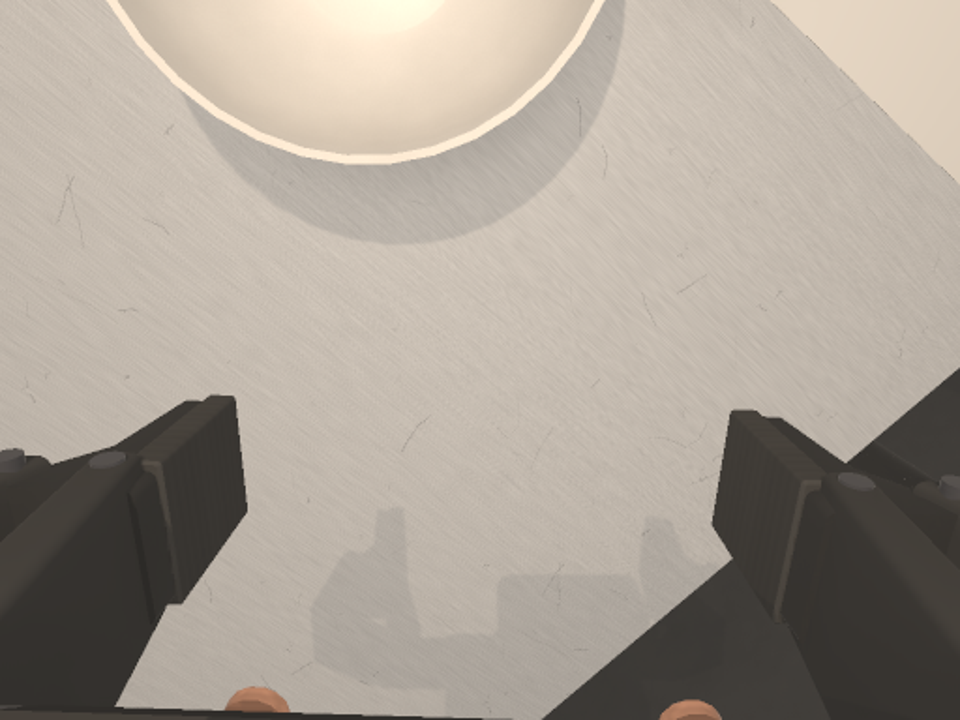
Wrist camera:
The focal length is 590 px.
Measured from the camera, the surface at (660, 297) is 296 mm away.
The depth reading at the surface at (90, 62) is 256 mm.
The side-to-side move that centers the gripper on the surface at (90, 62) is 172 mm to the left.
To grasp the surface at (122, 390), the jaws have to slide left.
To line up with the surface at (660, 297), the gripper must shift right.
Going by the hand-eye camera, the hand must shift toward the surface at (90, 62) up.
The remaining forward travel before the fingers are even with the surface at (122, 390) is 173 mm.
